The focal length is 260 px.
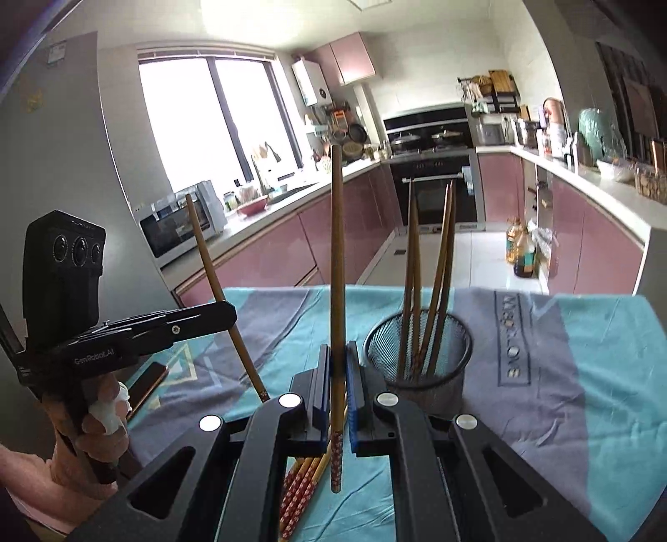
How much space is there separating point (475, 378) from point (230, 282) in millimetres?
856

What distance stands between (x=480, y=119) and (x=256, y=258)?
250.5 cm

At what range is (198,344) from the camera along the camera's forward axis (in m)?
0.464

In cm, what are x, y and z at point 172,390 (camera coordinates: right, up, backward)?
(-28.2, -17.7, -35.4)

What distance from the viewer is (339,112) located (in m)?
2.328

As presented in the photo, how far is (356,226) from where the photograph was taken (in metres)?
1.798

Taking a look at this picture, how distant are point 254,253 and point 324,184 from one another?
0.708 m

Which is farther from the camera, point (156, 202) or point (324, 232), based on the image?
point (324, 232)

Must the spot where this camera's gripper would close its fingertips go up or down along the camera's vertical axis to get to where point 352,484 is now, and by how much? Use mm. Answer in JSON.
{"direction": "down", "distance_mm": 142}

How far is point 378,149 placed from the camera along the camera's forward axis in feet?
7.904

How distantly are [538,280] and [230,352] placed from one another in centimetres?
177.2

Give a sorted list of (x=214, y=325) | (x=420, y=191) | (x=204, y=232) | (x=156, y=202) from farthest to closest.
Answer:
(x=420, y=191), (x=204, y=232), (x=156, y=202), (x=214, y=325)

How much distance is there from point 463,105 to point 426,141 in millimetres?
597

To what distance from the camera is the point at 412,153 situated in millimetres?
2040

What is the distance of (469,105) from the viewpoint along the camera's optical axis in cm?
180.1

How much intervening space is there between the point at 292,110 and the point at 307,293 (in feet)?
7.599

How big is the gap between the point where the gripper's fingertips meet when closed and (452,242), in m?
0.147

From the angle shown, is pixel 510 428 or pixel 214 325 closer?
pixel 214 325

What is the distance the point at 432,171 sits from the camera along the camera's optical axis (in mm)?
1990

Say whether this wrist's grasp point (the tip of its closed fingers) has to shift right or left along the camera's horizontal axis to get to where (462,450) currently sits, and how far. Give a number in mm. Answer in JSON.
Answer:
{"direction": "right", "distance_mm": 34}

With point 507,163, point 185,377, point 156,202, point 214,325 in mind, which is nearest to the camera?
point 214,325

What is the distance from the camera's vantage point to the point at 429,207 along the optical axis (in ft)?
7.279

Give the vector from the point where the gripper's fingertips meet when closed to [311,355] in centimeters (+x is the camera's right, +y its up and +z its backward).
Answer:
(-3.5, -5.9, -22.8)

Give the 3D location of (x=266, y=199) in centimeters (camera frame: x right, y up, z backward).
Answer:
(-35.5, 46.0, -123.9)

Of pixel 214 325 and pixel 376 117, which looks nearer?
pixel 214 325

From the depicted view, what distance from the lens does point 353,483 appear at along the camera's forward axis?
0.185 metres

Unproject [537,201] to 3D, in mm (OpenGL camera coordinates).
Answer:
(1333, 574, -1229)
